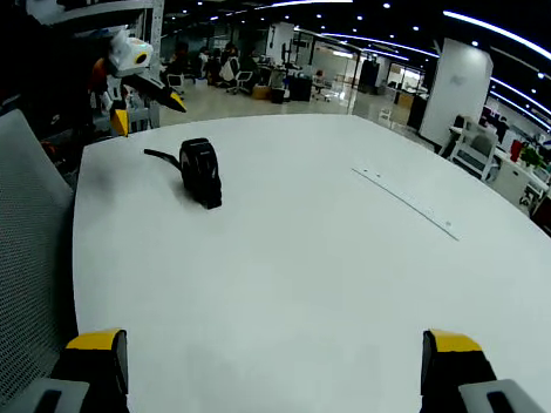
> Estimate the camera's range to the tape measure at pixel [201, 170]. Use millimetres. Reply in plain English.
Relative to the camera, the tape measure at pixel [201, 170] sits at a depth of 353 millimetres.
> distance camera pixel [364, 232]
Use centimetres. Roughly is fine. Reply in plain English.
The camera is separated from pixel [364, 232] by 38 centimetres.
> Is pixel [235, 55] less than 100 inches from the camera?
No
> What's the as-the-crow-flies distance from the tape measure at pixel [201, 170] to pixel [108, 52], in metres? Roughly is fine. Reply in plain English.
The Euclidean distance from the tape measure at pixel [201, 170] to pixel [108, 52] measures 0.27 metres.
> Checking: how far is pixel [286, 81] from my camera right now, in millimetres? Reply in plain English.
Pixel [286, 81] appears at a camera distance of 4659 millimetres.
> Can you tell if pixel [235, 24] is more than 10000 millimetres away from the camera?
No
